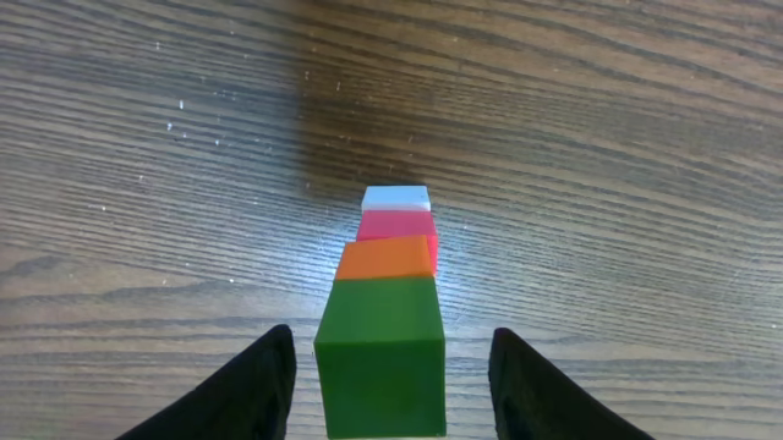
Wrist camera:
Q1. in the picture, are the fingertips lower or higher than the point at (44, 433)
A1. Higher.

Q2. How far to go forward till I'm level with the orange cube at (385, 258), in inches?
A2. 0.8in.

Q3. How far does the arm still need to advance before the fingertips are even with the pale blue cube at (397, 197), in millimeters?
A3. 72mm.

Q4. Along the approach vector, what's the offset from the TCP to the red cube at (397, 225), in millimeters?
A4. 43mm.

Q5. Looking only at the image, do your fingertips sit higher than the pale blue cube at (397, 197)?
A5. No.

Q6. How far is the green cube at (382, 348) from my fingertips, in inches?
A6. 0.8in.

